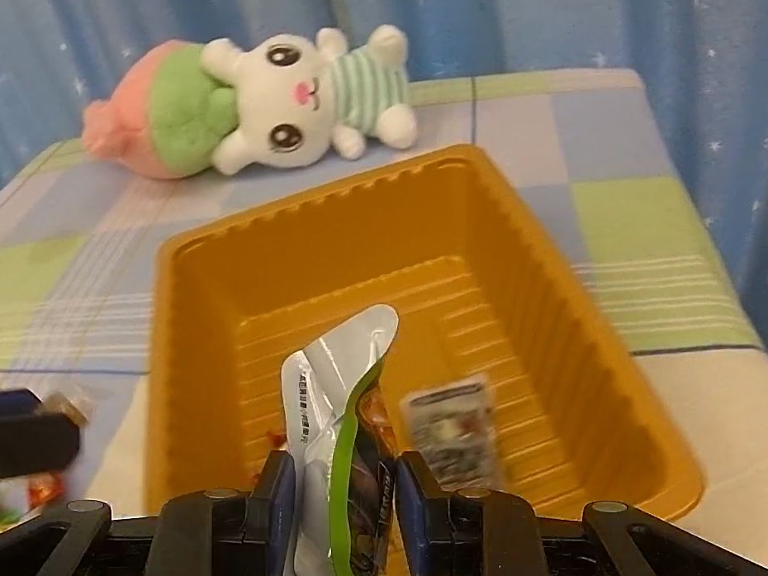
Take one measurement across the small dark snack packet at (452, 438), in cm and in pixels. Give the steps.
True span ≈ 4.0 cm
Edges: (411, 445), (495, 431)
Span in the image = √((495 − 411)² + (445 − 431)²) = 85 px
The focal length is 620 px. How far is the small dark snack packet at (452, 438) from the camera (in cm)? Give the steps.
Distance = focal length × true span / span in the image = 620 × 4.0 / 85 = 29.2 cm
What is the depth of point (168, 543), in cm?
7.9
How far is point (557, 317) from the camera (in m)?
0.278
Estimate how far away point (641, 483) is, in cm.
21.4
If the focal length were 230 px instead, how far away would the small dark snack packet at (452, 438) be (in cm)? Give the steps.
Distance = focal length × true span / span in the image = 230 × 4.0 / 85 = 10.8 cm
